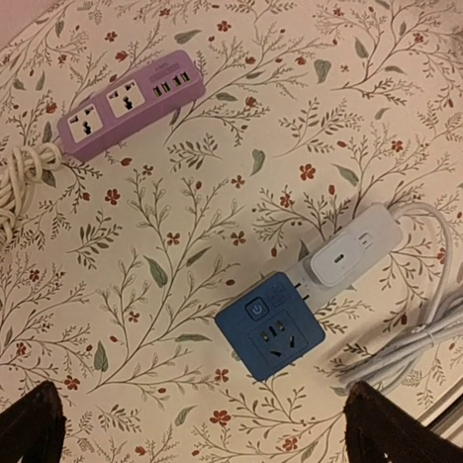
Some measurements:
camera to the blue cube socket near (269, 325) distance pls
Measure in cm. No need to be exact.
roughly 22 centimetres
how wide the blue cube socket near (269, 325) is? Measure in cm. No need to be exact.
roughly 6 centimetres
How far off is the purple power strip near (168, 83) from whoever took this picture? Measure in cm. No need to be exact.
roughly 31 centimetres
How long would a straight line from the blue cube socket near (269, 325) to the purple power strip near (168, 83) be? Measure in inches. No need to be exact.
roughly 10 inches
